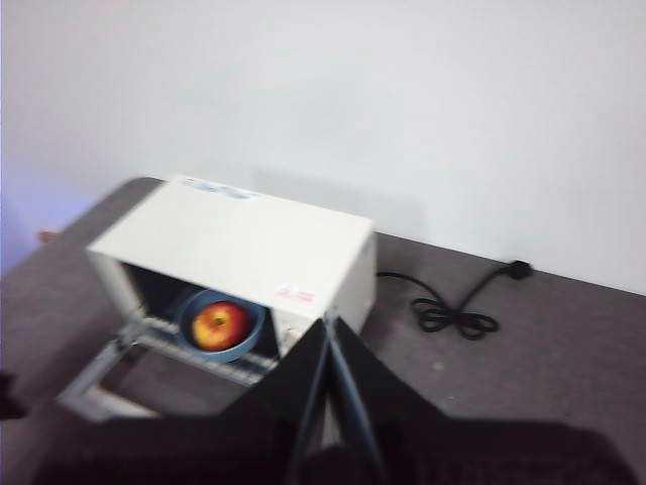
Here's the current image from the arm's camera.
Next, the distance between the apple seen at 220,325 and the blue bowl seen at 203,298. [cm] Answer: about 6 cm
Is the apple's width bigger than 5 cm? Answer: yes
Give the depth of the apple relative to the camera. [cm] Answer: about 61 cm
